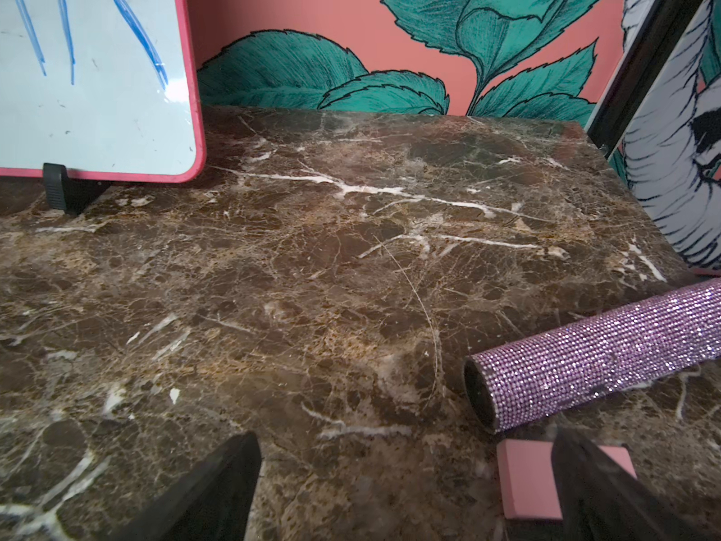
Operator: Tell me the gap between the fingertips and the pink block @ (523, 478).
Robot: roughly 8.0 centimeters
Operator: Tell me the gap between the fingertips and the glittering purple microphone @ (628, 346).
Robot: roughly 13.8 centimeters
